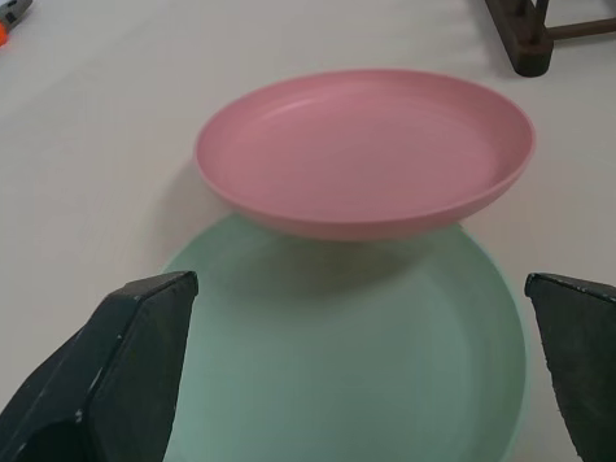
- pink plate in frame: True.
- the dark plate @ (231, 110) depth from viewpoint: Not in this picture.
